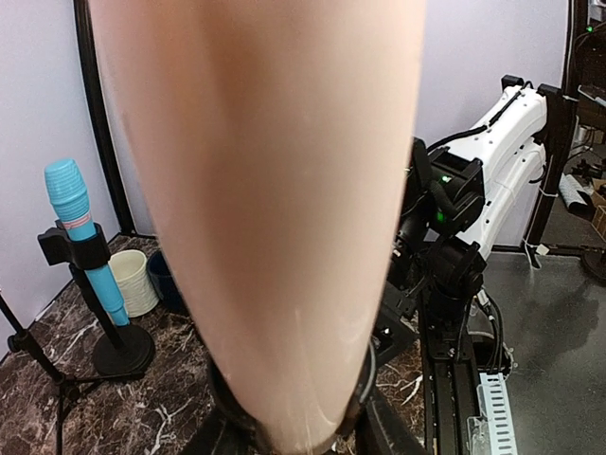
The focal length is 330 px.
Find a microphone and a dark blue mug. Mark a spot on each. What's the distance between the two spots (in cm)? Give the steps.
Microphone: pixel (66, 187), depth: about 27.3 cm
Dark blue mug: pixel (158, 270), depth: about 53.5 cm
Difference in the image plane: about 11.6 cm
Depth difference = 53.5 - 27.3 = 26.2 cm
Total distance = sqrt(difference in the image plane^2 + depth difference^2) = sqrt(11.6^2 + 26.2^2) = 28.7 cm
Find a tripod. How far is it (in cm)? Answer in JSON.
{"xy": [70, 392], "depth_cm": 31.9}
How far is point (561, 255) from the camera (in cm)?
59.5
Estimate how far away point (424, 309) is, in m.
0.502
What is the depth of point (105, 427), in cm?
33.5
